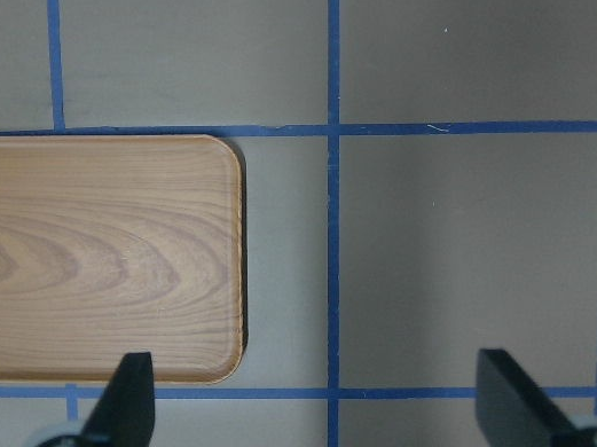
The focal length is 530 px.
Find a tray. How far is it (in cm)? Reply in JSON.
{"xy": [59, 255], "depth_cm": 48.3}
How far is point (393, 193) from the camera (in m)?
0.472
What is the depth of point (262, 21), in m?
0.462
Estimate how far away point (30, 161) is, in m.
0.477
